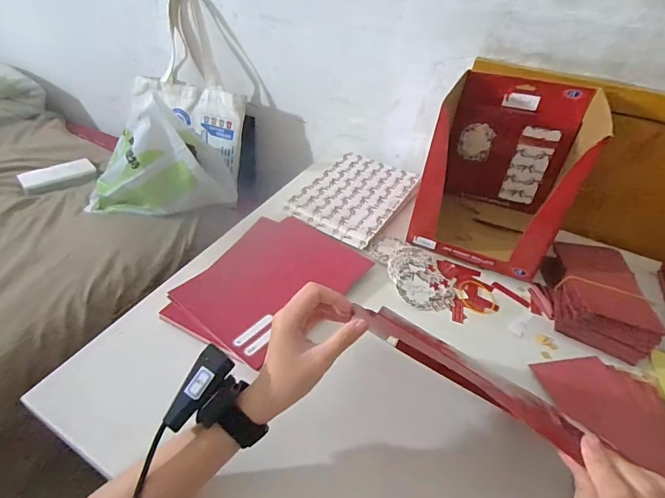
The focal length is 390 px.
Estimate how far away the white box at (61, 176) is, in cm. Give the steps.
Endpoints: (20, 186), (97, 168)
Real size ≈ 20.4 cm
Apparent size = √((97 − 20)² + (186 − 168)²) = 79 px
Distance from the camera = focal length × real size / apparent size = 390 × 20.4 / 79 = 100.7 cm
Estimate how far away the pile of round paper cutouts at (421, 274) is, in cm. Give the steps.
Endpoints: (402, 246), (448, 309)
Real size ≈ 12.3 cm
Apparent size = √((448 − 402)² + (309 − 246)²) = 78 px
Distance from the camera = focal length × real size / apparent size = 390 × 12.3 / 78 = 61.5 cm
